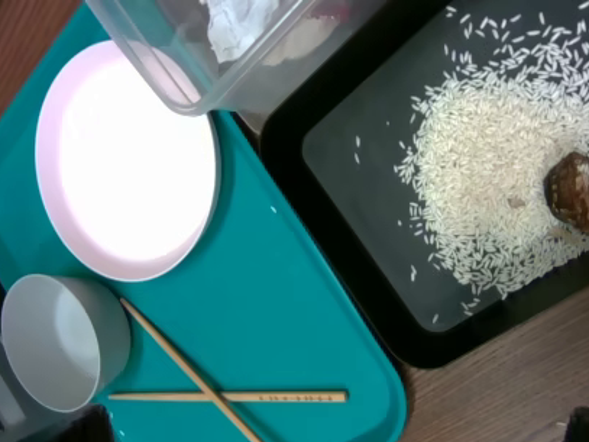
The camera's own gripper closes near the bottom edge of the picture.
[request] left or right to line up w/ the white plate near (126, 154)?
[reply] left
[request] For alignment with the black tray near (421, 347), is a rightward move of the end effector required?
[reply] yes
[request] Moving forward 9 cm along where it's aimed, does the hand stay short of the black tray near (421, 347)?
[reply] yes
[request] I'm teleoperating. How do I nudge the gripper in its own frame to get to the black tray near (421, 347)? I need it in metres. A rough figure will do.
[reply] 0.06 to the right / 0.11 down / 0.19 forward
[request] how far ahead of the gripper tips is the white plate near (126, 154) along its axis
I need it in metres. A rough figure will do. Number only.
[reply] 0.31
